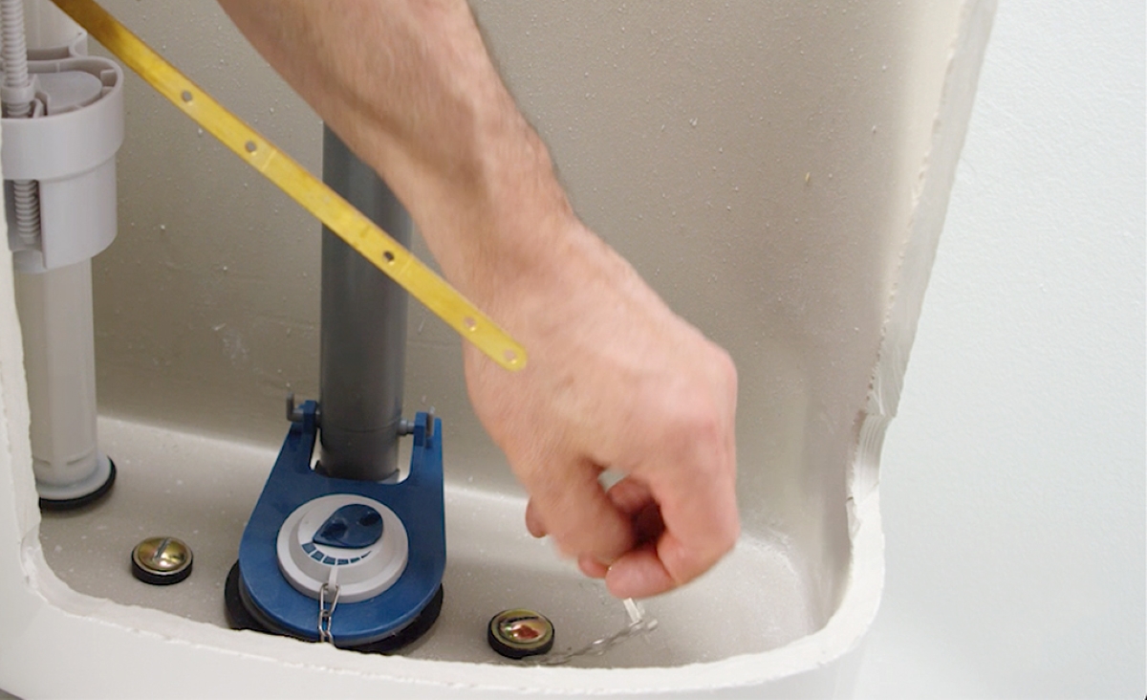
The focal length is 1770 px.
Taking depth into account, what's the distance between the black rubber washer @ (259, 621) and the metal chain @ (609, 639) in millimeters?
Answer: My estimate is 143 mm.
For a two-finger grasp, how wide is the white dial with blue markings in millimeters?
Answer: roughly 49 mm
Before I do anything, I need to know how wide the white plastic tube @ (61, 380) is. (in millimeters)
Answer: 24 mm wide.
